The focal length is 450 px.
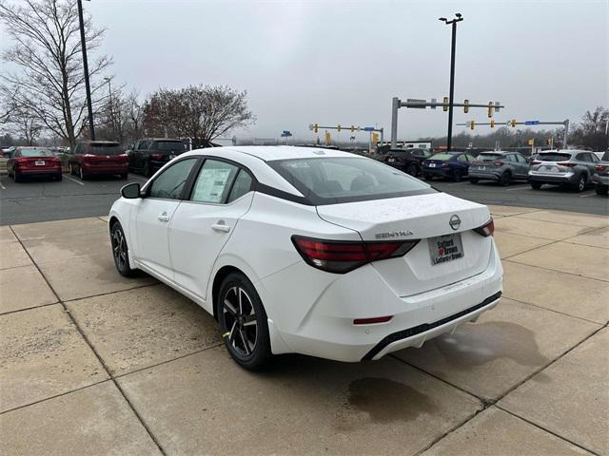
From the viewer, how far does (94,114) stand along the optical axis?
2688 cm

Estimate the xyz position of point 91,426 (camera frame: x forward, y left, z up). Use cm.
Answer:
(261, 123, -115)

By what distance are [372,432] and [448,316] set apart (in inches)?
33.1

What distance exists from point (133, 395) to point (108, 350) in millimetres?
770

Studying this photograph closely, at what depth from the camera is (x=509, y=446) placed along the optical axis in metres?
2.44

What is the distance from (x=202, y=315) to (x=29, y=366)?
142 cm

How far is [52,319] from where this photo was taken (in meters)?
4.12

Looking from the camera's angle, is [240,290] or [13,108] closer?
[240,290]

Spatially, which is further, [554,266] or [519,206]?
[519,206]

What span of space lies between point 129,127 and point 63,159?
19027mm

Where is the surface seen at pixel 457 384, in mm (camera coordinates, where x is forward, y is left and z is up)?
(3080, -1043, -1069)

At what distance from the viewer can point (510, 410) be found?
9.09 ft

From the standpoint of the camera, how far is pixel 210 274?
3.37 meters

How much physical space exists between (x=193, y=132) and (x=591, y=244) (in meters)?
24.4

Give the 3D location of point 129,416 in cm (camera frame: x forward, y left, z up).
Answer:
(270, 105, -113)

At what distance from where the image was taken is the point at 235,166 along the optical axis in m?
3.46

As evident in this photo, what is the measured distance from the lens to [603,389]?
300cm

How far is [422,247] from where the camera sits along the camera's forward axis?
2713 mm

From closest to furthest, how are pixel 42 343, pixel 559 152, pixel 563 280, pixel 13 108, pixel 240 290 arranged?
1. pixel 240 290
2. pixel 42 343
3. pixel 563 280
4. pixel 559 152
5. pixel 13 108

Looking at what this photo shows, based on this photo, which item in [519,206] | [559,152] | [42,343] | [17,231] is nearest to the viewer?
[42,343]

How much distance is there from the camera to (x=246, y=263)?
2.94 m

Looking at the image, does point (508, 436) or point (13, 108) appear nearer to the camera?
point (508, 436)

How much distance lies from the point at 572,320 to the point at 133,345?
3857 mm
